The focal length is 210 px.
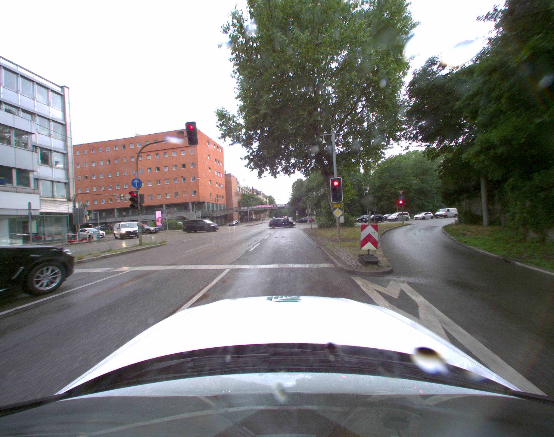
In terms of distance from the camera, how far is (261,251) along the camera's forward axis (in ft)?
30.3

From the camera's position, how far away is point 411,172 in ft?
179

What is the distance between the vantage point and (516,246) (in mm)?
8774

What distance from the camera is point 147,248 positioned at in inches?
472

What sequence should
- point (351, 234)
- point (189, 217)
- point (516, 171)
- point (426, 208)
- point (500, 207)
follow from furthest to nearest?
1. point (426, 208)
2. point (189, 217)
3. point (500, 207)
4. point (351, 234)
5. point (516, 171)

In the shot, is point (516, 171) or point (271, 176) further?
point (271, 176)

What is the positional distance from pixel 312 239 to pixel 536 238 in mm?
10528

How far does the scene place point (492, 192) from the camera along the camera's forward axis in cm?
1826

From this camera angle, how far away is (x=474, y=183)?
767 inches

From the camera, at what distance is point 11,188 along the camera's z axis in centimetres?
1778

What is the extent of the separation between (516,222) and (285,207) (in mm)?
67126

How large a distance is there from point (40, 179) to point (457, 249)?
122ft

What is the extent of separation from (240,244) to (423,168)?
6308 cm

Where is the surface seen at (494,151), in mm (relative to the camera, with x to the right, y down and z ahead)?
(7809, -2376, 7574)

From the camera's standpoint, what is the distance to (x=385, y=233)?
16.6m

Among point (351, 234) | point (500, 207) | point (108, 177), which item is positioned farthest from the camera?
point (108, 177)

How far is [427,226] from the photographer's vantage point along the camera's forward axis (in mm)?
23083

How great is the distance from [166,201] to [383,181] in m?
62.0

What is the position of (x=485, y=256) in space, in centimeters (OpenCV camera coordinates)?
(804, 153, 815)

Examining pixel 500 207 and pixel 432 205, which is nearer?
pixel 500 207

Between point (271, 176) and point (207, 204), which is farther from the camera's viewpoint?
point (207, 204)

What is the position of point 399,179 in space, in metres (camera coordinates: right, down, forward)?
(31.02, -9.81, 54.37)

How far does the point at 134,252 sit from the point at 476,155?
615 inches
